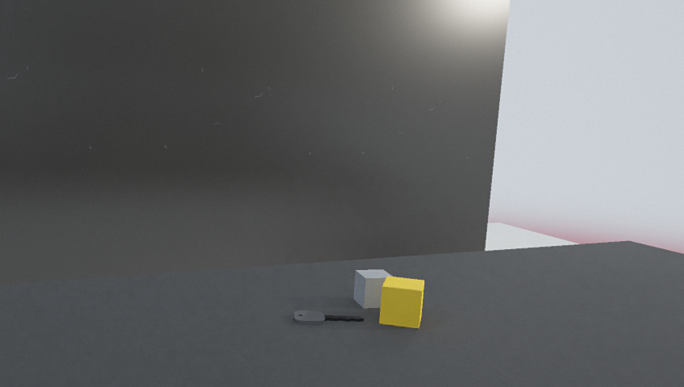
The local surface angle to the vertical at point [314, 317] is 89 degrees.
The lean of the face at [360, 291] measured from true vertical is 0 degrees.
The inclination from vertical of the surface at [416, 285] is 89 degrees.
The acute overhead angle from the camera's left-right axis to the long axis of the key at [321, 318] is 6 degrees.
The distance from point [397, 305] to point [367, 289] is 5cm.
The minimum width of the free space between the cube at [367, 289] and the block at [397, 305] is 1cm.
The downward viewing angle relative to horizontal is 8 degrees.
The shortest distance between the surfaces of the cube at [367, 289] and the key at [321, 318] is 3cm.
